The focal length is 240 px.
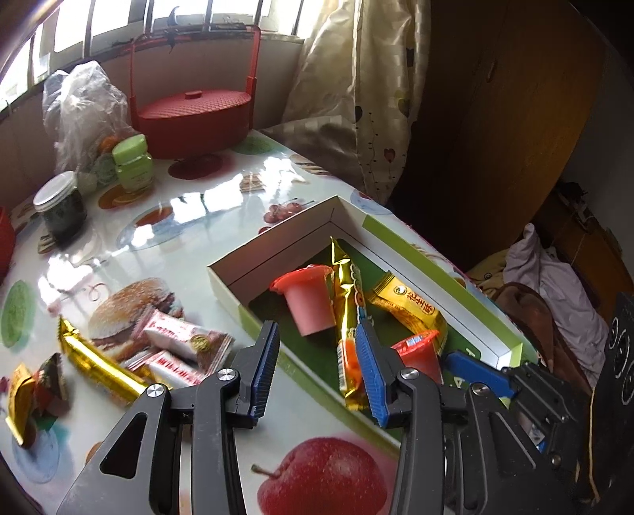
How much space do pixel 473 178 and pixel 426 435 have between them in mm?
915

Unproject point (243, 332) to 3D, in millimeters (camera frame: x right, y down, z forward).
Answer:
(-53, 49, 170)

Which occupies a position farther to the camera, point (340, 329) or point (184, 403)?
point (340, 329)

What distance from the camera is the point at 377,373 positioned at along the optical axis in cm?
8.1

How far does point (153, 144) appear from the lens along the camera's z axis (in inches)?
11.14

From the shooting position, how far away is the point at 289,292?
0.164m

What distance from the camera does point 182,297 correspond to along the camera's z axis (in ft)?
0.580

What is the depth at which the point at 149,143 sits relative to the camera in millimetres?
282

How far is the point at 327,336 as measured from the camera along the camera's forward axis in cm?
17.9

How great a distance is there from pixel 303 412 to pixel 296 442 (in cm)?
2.2

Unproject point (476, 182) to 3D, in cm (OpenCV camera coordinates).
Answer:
(57.7, -30.0, 69.8)

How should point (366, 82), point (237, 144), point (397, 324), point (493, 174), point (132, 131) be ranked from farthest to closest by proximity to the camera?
point (493, 174), point (366, 82), point (237, 144), point (132, 131), point (397, 324)

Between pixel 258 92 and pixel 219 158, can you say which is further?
pixel 258 92

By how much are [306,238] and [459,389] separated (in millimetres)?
194

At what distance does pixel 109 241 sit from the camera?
0.192m

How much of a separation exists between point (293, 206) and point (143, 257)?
171 mm

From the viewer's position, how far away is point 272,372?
9.5 cm

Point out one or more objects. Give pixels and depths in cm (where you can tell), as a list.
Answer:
- red jelly cup [309, 301]: 16.1 cm
- gold bar [99, 365]
- red lidded basket [194, 115]: 27.1 cm
- green jar [133, 164]: 22.6 cm
- green-and-white box [400, 242]: 21.6 cm
- plastic bag [79, 111]
